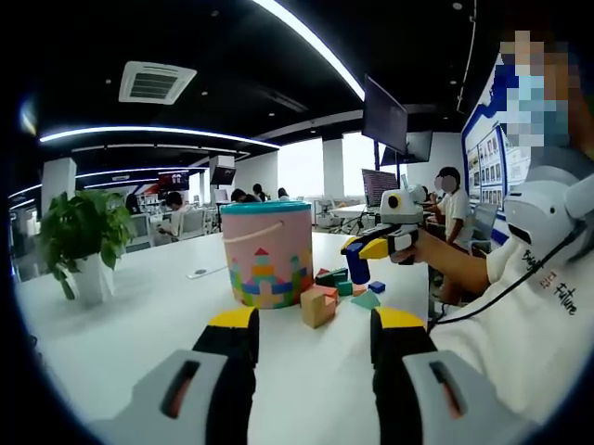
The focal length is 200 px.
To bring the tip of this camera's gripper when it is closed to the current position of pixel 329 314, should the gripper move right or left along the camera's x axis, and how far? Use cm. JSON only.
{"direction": "right", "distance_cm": 3.8}

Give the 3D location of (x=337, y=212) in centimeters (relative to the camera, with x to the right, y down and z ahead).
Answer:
(35.0, -16.1, 250.3)

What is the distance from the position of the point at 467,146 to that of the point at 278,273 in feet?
14.87

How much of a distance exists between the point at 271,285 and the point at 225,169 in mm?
3400

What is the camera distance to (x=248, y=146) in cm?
568.8

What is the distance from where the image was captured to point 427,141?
1412mm

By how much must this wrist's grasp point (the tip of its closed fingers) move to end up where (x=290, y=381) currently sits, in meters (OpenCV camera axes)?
(-0.023, 0.145, 0.060)

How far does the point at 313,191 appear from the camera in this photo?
538.8 cm

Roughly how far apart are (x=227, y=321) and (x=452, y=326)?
349mm

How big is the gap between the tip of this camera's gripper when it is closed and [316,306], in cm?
18.8

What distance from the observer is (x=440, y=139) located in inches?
137.70

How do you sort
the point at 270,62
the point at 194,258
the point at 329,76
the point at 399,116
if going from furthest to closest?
the point at 329,76 > the point at 270,62 > the point at 399,116 > the point at 194,258

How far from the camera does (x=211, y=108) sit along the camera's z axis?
2.96 metres

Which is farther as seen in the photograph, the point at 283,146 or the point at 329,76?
the point at 283,146

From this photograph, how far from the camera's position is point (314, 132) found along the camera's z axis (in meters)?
5.01

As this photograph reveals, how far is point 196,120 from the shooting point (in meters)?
3.33

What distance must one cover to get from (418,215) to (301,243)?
0.23 meters

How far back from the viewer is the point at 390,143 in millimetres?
1051

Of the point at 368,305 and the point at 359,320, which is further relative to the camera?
the point at 368,305

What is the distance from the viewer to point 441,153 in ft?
11.62

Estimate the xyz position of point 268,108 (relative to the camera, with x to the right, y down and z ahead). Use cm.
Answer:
(-87.6, -246.7, 350.1)

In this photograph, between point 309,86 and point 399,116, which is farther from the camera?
point 309,86

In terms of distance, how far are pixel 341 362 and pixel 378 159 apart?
1.21 metres

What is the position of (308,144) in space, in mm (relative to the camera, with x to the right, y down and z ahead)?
(-49, -2344, 5296)

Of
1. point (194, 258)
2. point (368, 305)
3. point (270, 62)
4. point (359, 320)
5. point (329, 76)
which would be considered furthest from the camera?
point (329, 76)

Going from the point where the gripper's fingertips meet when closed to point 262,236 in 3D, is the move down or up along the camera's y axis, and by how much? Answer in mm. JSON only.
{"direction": "up", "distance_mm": 30}

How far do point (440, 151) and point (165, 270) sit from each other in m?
5.00
